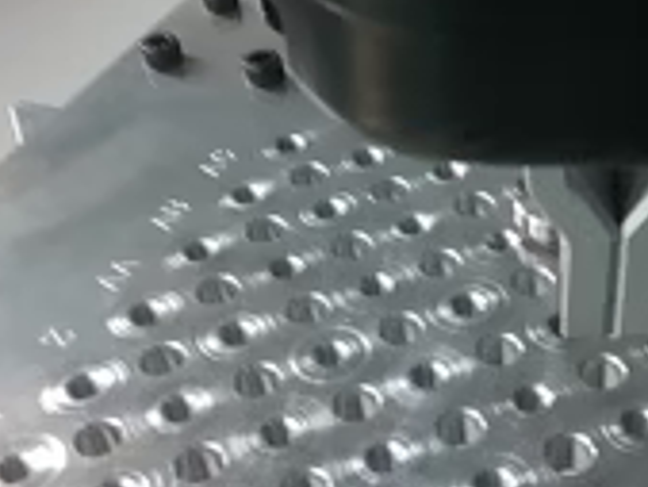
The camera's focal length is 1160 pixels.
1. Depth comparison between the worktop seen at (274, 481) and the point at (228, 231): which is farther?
point at (228, 231)
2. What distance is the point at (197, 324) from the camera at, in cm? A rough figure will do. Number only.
23
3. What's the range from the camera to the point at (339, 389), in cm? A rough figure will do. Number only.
21
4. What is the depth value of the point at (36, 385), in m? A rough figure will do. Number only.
0.23
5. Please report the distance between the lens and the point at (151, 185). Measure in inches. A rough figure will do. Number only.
11
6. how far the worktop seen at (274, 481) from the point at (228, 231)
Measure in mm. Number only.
72
